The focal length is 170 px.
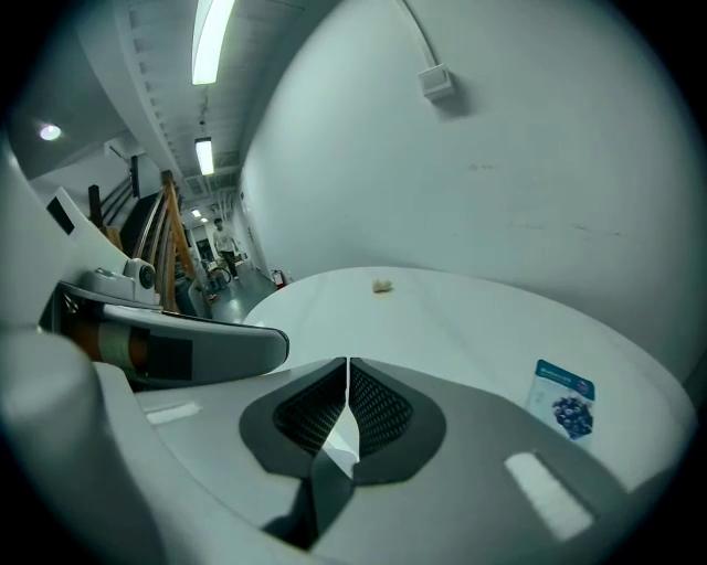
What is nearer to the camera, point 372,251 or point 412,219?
point 412,219

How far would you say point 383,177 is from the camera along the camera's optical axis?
0.547 m

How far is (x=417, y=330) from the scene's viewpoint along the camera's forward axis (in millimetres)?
297

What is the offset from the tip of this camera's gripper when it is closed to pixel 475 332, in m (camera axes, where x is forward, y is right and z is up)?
(0.147, 0.236, -0.043)

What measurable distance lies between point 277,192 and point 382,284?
4.598 ft

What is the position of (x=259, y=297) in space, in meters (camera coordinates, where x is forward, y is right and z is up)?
(2.502, -1.458, -0.283)

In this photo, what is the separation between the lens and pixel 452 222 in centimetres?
43.2

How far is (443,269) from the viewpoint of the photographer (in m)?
0.506

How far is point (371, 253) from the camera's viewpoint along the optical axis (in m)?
0.741

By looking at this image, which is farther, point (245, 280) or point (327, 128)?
point (245, 280)

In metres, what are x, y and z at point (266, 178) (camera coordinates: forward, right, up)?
(1.461, -0.848, 1.047)

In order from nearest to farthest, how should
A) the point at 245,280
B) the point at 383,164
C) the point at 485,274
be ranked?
1. the point at 485,274
2. the point at 383,164
3. the point at 245,280

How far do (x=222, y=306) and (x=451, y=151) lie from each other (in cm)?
323.6

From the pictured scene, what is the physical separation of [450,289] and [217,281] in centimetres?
409.4

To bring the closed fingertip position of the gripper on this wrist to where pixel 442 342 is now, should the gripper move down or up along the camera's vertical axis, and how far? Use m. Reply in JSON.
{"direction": "down", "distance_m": 0.055}

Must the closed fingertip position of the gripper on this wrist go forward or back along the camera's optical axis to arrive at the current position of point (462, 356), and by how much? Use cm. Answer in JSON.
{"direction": "forward", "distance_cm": 11.1}

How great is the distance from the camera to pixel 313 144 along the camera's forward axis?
761mm

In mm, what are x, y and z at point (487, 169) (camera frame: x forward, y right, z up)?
(303, 348, 279)

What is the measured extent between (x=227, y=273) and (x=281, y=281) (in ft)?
7.518

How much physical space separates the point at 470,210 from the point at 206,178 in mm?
4122

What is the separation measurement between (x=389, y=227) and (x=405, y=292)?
298mm

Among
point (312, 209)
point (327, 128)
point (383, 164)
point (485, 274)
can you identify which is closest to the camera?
point (485, 274)

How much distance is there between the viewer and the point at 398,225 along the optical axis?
1.917 ft

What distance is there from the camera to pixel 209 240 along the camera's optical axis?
11.178ft

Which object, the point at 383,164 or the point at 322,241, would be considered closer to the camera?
the point at 383,164

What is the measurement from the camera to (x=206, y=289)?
252.8cm

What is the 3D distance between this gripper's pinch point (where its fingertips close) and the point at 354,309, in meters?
0.301
